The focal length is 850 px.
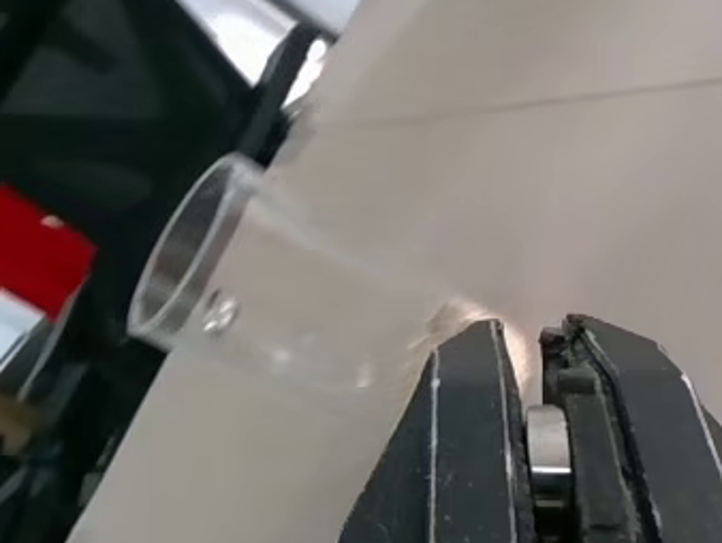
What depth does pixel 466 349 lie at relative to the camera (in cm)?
8.2

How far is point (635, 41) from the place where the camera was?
1.021 feet

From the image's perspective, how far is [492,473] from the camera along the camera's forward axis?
64 mm

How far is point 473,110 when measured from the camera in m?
0.415

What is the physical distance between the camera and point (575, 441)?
6.9cm

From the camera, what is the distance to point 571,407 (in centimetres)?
7.3

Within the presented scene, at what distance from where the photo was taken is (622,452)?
6.8 centimetres
